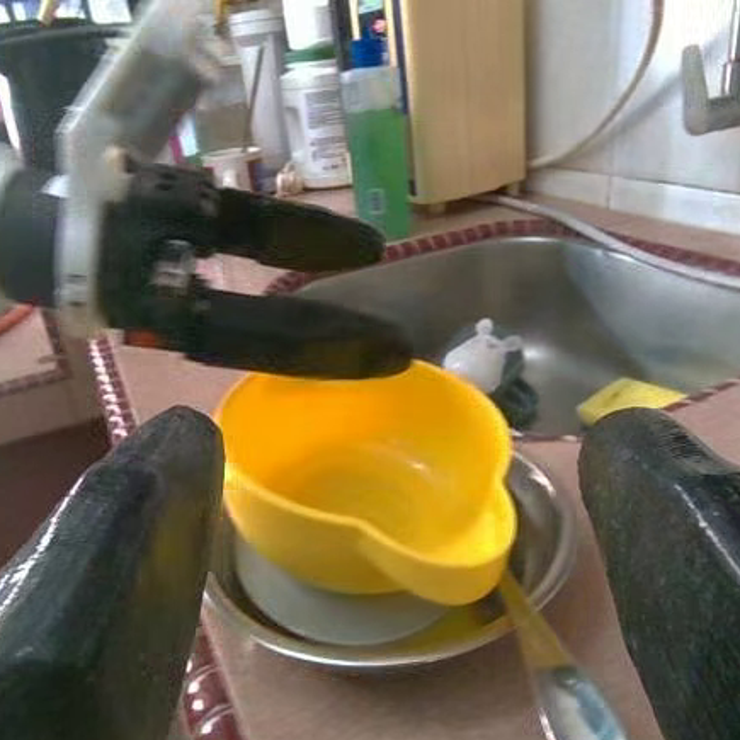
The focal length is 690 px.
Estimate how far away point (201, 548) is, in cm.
9.0
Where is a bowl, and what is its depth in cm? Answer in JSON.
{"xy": [364, 483], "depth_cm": 28.7}
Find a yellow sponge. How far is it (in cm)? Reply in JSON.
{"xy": [625, 392], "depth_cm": 64.1}
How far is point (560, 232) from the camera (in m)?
0.721
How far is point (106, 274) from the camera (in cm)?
21.6
